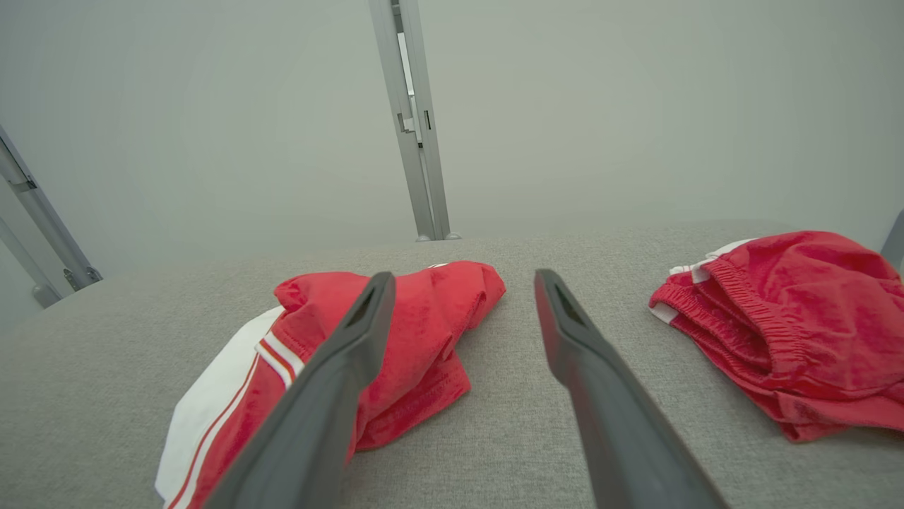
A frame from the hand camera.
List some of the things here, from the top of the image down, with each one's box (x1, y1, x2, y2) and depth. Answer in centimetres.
- metal profile post: [369, 0, 443, 241]; 60.3 cm
- metal profile post: [399, 0, 460, 240]; 75.2 cm
- red and white garment: [649, 231, 904, 442]; 19.8 cm
- red and white garment: [155, 262, 505, 509]; 20.5 cm

